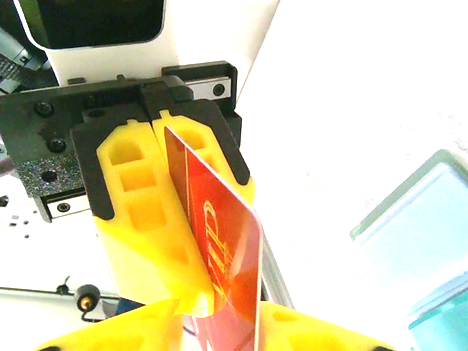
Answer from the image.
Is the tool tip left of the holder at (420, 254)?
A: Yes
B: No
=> A
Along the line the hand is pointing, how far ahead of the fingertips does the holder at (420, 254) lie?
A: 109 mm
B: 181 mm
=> A
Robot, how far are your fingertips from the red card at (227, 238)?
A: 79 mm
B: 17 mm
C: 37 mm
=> C
